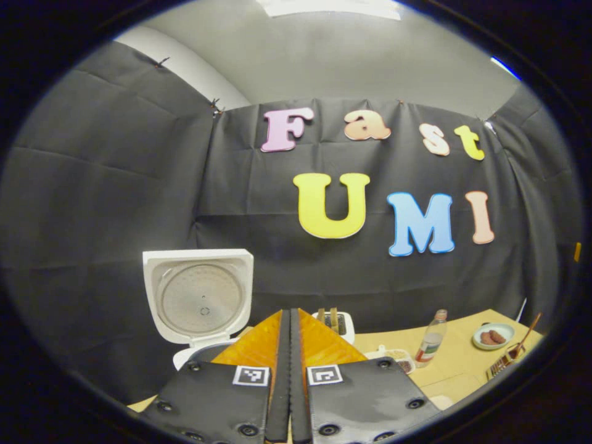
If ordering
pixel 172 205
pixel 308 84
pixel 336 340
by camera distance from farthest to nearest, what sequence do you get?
pixel 308 84, pixel 172 205, pixel 336 340

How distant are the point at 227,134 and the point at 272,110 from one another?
343 millimetres

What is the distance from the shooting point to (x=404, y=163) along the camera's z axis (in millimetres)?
840

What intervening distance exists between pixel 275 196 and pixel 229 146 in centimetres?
49.9

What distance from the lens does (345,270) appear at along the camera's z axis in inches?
32.21

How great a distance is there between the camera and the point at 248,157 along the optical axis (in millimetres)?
1008

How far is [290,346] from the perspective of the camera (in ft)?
0.275

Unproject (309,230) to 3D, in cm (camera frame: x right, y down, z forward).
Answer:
(6.1, 4.5, 86.1)

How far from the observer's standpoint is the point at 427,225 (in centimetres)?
78.4

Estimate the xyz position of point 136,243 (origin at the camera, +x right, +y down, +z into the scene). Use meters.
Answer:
(-0.673, 0.104, 0.631)

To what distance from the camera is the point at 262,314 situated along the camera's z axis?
836 millimetres

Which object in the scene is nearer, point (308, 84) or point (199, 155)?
point (199, 155)

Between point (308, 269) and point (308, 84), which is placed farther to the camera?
point (308, 84)

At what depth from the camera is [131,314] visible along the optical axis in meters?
0.522

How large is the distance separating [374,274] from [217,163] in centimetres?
105.8

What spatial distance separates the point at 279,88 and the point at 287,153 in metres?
2.183

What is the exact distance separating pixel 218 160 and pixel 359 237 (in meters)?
0.903

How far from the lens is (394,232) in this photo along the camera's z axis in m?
0.805

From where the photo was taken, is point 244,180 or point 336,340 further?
point 244,180

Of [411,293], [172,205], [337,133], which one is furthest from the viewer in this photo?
[337,133]

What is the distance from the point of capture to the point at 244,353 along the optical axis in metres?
0.078

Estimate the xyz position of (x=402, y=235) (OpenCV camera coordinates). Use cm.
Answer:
(48.6, 6.7, 80.0)

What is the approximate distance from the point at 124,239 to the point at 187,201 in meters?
0.423
